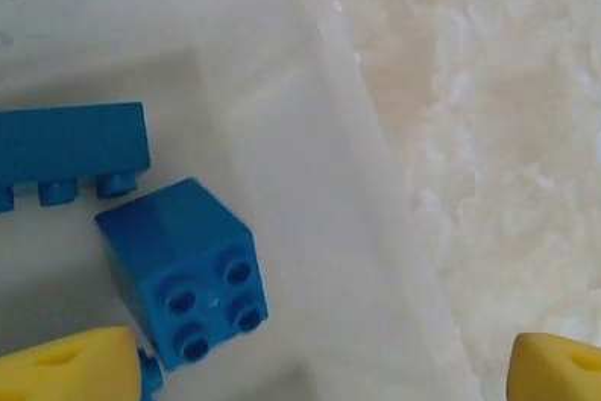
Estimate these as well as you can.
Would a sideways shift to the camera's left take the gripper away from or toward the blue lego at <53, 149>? toward
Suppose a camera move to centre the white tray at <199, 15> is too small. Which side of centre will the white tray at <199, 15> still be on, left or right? left
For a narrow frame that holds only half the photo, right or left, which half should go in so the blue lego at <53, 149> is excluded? right
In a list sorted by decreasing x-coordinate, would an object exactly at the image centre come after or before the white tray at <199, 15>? before
